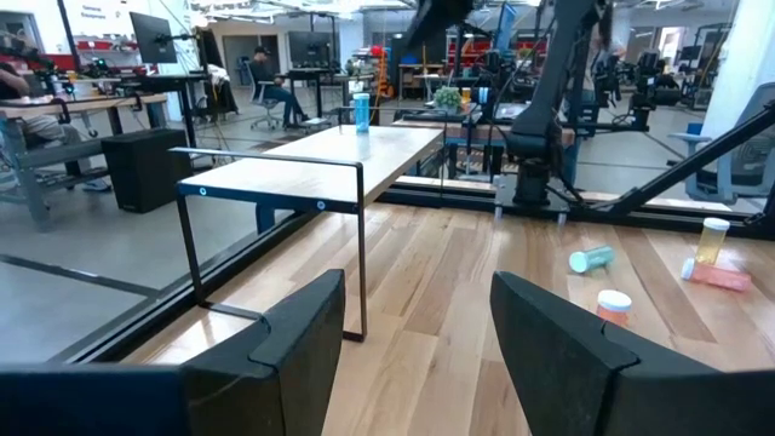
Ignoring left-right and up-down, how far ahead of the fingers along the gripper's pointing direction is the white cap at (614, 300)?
Estimated 20.0 cm.
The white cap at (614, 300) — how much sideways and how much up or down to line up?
Move 18.5 cm to the right and 12.6 cm down.
